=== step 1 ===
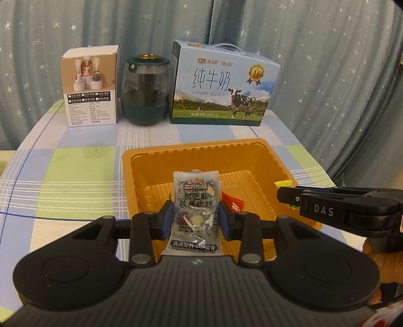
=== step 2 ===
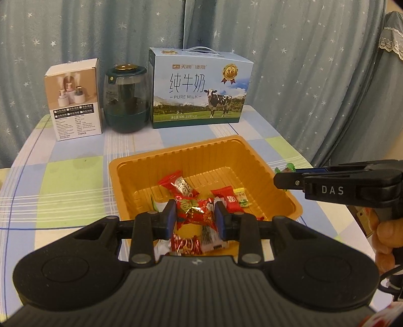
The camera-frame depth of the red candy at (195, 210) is 5.7 in.
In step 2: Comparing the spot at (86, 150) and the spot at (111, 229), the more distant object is the spot at (86, 150).
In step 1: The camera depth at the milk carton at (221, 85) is 17.2 in.
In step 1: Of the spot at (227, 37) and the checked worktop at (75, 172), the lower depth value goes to the checked worktop at (75, 172).
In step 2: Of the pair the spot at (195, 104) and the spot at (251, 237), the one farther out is the spot at (195, 104).
